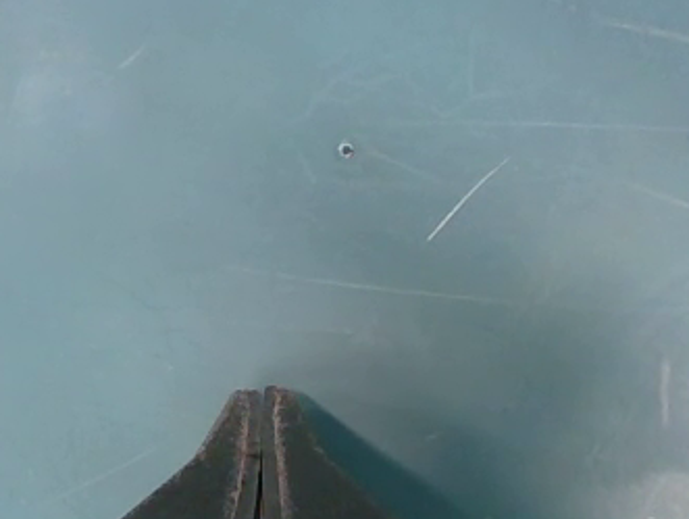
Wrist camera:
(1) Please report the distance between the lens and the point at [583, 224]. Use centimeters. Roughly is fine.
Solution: 15 centimeters
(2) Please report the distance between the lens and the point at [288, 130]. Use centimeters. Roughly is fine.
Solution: 16 centimeters
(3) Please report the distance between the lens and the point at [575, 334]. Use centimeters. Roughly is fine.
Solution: 14 centimeters
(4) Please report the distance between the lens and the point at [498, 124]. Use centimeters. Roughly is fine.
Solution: 15 centimeters
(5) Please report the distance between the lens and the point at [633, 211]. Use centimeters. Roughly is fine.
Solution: 14 centimeters
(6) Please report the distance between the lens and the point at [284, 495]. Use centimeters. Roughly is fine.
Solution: 9 centimeters
